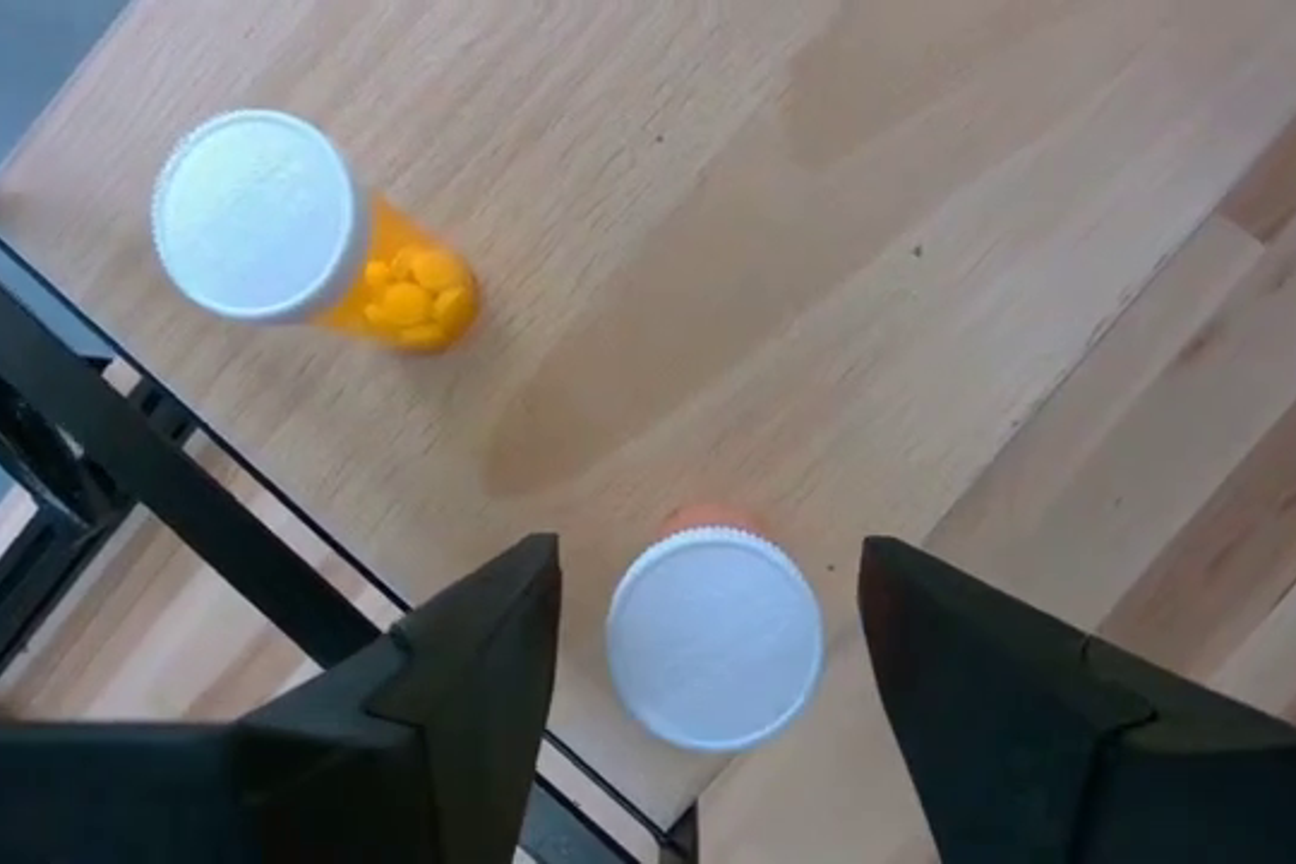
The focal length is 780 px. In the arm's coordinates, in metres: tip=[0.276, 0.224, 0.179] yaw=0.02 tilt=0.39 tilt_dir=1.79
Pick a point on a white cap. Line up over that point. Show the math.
White cap: at (716, 610)
Spot straight below the gripper: (727, 574)
Error right in the image: about -0.001 m
Error up in the image: about -0.002 m
Image right, in the arm's axes = (cos(yaw), sin(yaw)) = (cos(0.02), sin(0.02)) = (1.000, 0.020)
Image up, in the arm's axes = (-sin(yaw), cos(yaw)) = (-0.020, 1.000)
Move = error right * image right + error up * image up = -0.001 * (1.000, 0.020) + (-0.002) * (-0.020, 1.000) = (-0.001, -0.002) m
Target = tip + move = (0.276, 0.224) + (-0.001, -0.002) = (0.275, 0.222) m
Distance to move = sqrt((-0.001)^2 + (-0.002)^2) = 0.002 m
Already lined up (within 0.02 m)? 0.002 < 0.02, so yes
